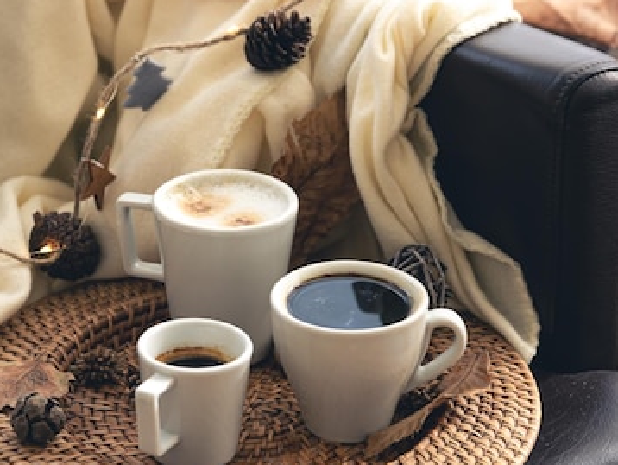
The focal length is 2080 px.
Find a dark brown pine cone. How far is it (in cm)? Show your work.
Location: (68, 244)
Opposite edges: (35, 213), (92, 272)
Apparent size = sqrt((92 - 35)^2 + (272 - 213)^2) = 82 px
Real size ≈ 5.3 cm
Depth = focal length * real size / apparent size = 2080 * 5.3 / 82 = 134.4 cm
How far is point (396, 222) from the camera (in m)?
1.326
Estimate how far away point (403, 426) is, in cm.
119.5
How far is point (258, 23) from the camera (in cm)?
134.3
